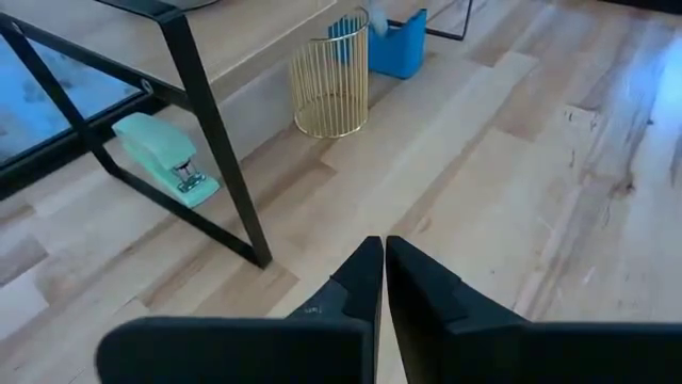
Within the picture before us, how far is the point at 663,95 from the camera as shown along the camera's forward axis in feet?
1.272

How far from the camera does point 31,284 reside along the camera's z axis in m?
0.261

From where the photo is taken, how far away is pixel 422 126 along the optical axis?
0.366m

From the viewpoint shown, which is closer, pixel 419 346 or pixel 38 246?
pixel 419 346

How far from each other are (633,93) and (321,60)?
0.366 meters

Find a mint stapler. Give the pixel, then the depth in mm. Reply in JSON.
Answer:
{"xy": [168, 161], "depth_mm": 279}

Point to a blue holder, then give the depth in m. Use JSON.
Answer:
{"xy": [396, 45], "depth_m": 0.401}

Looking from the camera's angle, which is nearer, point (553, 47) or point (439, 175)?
point (439, 175)

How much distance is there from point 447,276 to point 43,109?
48.3 cm

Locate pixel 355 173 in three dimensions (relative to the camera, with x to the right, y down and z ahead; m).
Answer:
(0.011, -0.021, 0.324)

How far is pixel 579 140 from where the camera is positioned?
34.3 centimetres

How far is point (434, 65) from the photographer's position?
17.51 inches

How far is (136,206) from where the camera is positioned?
12.12 inches

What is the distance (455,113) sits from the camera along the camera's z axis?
1.244 feet

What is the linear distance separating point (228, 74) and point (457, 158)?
230mm

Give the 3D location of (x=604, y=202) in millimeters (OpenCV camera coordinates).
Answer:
(223, 6, 292)

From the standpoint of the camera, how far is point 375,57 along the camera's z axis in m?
0.425

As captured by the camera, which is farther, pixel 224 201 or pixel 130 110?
pixel 130 110

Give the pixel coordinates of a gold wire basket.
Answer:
(331, 86)

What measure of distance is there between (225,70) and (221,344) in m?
0.172
